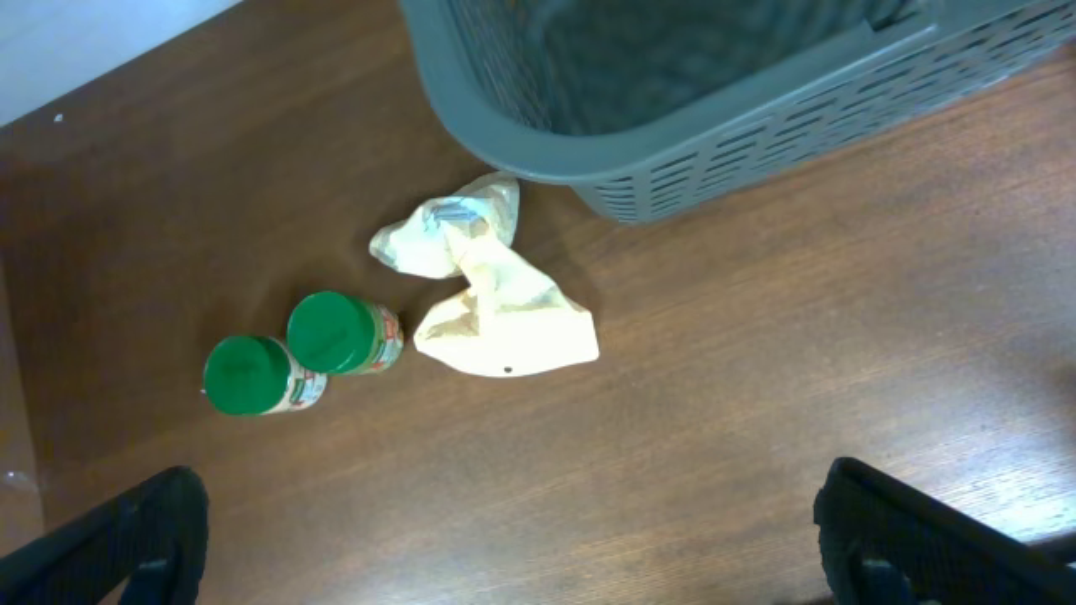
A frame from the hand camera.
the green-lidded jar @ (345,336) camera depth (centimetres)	43.0
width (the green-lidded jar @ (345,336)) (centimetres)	6.1
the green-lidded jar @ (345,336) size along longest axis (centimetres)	9.6
